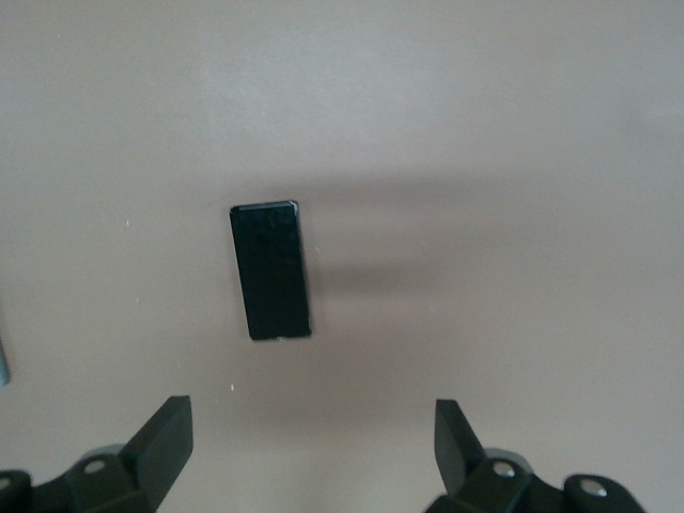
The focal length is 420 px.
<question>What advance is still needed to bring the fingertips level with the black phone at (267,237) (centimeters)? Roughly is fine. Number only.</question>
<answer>29</answer>
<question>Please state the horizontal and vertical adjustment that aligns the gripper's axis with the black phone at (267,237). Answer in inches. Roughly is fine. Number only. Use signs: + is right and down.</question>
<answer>[-3, -2]</answer>
